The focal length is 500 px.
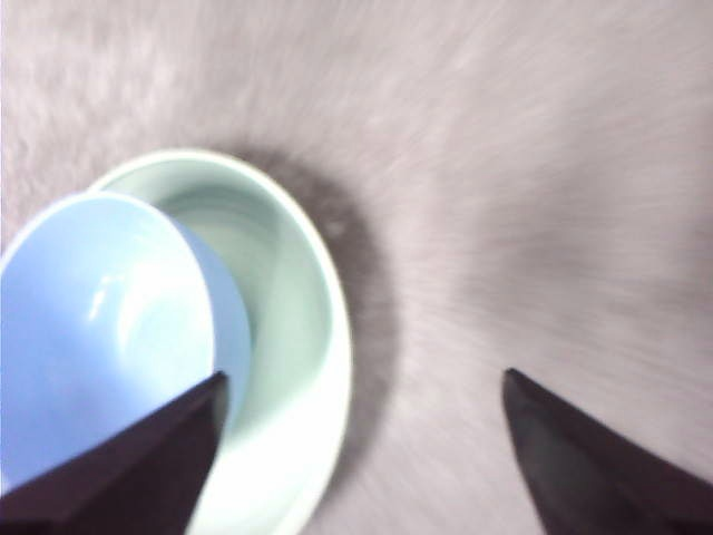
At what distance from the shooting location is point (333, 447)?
0.20 m

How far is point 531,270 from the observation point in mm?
195

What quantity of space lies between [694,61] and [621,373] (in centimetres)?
11.6

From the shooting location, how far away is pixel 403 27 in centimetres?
22.8

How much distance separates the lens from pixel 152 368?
0.813 feet

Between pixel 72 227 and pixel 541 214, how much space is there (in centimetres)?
20.1

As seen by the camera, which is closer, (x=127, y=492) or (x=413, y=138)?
(x=127, y=492)

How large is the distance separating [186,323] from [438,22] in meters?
0.18

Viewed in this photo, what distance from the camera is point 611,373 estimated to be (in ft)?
0.60

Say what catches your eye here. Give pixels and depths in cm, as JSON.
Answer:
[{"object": "bowl", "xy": [100, 323], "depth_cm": 25.2}]

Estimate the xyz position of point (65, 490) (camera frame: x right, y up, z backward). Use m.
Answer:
(-0.044, -0.033, -0.073)

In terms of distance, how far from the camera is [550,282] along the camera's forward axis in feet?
0.63

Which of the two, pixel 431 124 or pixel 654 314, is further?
pixel 431 124

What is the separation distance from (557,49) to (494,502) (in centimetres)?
17.8

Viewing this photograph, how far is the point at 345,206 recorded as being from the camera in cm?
23.0

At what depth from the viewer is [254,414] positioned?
0.23 meters

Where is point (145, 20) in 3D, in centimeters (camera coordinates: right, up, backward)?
(-12.9, 14.4, -29.7)

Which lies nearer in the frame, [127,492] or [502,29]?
[127,492]
